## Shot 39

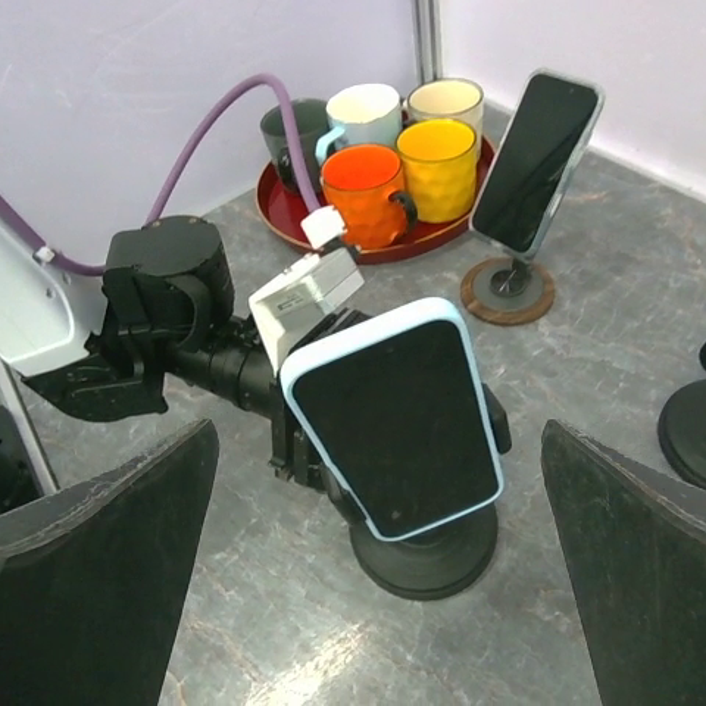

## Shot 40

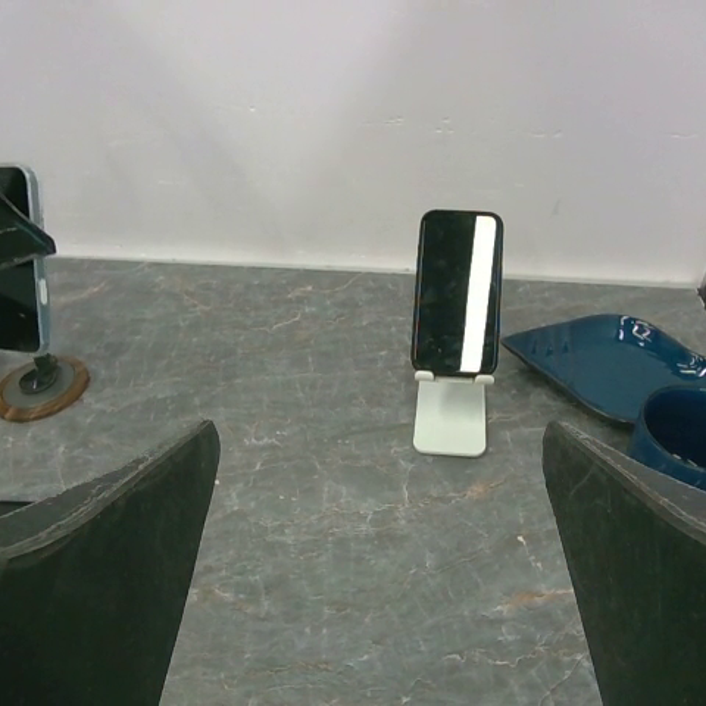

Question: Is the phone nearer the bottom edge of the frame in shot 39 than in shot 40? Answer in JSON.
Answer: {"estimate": "no"}

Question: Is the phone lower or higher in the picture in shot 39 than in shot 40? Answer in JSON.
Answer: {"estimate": "higher"}

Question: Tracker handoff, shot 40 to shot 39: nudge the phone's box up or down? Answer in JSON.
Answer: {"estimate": "up"}

